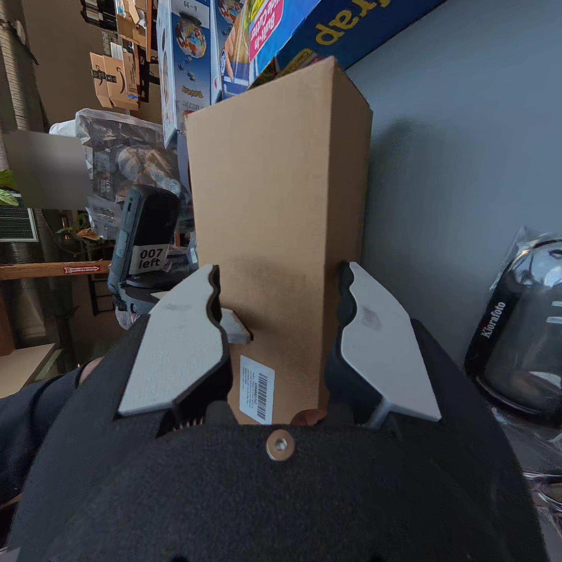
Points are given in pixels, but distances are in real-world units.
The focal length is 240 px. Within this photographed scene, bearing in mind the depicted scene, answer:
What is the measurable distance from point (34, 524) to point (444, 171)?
185 millimetres

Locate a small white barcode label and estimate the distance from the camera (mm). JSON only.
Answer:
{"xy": [257, 389], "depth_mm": 164}

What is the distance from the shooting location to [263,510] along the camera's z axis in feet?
0.14

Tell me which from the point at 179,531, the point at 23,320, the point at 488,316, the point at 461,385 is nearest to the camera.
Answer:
the point at 179,531

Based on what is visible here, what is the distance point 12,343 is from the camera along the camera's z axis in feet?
11.89

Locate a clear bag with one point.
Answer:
[523, 328]

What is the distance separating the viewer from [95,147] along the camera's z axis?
455 millimetres

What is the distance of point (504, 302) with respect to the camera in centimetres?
10.4

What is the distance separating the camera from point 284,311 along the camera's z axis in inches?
5.44

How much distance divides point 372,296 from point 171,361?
3.13 inches

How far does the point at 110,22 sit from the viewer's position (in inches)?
182.21

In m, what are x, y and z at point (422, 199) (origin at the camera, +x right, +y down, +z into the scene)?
(0.082, -0.047, 0.136)

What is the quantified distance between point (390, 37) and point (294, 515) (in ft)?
0.73

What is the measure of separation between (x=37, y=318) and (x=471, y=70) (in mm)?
5632

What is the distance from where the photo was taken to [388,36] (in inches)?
5.56

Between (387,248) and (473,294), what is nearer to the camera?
(473,294)

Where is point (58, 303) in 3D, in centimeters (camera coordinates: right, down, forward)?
(-412.4, 41.5, 437.4)

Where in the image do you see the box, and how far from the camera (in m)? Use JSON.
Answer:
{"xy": [350, 170], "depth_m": 0.126}

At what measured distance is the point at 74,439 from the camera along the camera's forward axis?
5.3 centimetres

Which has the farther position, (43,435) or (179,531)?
(43,435)
